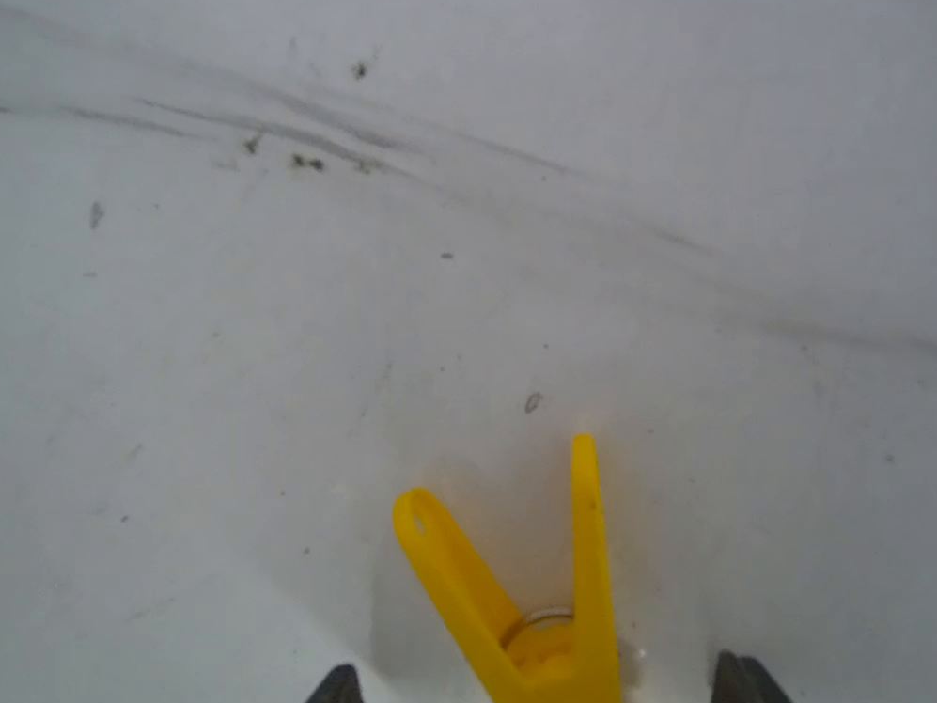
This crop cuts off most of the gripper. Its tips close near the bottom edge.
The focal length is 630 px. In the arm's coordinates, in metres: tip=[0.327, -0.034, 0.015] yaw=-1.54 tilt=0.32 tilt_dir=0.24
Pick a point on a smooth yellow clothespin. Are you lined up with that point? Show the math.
Smooth yellow clothespin: at (542, 661)
Where the gripper would land: (521, 685)
Error right in the image ≈ 0.003 m
Error up in the image ≈ 0.005 m
Image right, in the arm's axes = (cos(yaw), sin(yaw)) = (cos(-1.54), sin(-1.54)) = (0.031, -1.000)
Image up, in the arm's axes = (-sin(yaw), cos(yaw)) = (1.000, 0.031)
Move = error right * image right + error up * image up = 0.003 * (0.031, -1.000) + 0.005 * (1.000, 0.031) = (0.005, -0.003) m
Goal = tip + move = (0.327, -0.034) + (0.005, -0.003) = (0.332, -0.037) m
Length of the move = sqrt(0.005^2 + (-0.003)^2) = 0.006 m
Lined up (within 0.02 m)? 0.006 < 0.02, so yes
